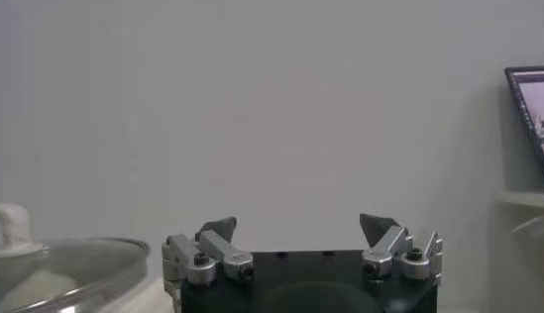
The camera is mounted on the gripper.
Calculate the distance from the point at (201, 87) to the point at (519, 190). (Unit: cm) Digits only.
64.9
What's the depth of the point at (537, 280) in this frame? (Unit: cm) Digits only.
60.1
Compute the depth of the point at (519, 190) in camera coordinates. (Unit: cm) Digits only.
60.6
is the camera less than 40 cm away from the point at (201, 87)
Return a boolean.
False
How far from the point at (81, 89) is the point at (344, 231)? (Unit: cm) Digits only.
56.9
